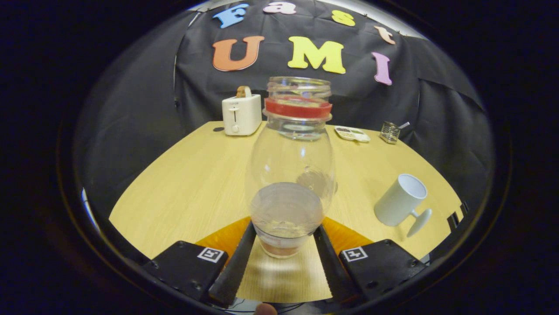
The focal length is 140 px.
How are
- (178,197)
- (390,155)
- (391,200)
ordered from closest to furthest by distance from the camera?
(391,200) → (178,197) → (390,155)

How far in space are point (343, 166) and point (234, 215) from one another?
1.019 ft

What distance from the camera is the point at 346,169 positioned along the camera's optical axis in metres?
0.36

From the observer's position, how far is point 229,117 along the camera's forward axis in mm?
483

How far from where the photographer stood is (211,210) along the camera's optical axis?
0.729 ft

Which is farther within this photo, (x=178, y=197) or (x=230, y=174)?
(x=230, y=174)

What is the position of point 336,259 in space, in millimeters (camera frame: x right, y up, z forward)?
(35, -75, 63)

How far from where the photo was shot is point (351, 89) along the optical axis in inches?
26.53

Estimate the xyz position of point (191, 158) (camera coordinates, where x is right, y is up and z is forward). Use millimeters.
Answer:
(-291, 3, 378)

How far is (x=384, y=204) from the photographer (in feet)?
0.63

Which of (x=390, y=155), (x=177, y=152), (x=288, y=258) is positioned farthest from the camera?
(x=390, y=155)

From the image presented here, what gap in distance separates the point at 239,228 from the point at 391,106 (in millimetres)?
1123

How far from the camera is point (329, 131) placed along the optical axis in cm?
62.8

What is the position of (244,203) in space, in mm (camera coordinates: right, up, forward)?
(-75, -97, 249)

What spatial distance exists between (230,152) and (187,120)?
24.72 inches

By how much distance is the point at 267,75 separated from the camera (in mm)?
648

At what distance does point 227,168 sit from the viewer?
0.35m

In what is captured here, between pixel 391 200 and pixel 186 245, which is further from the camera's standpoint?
pixel 391 200

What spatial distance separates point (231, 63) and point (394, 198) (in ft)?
3.16

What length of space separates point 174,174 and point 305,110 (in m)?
0.40

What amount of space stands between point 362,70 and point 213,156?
96.5cm

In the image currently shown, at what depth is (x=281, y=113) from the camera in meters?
0.07
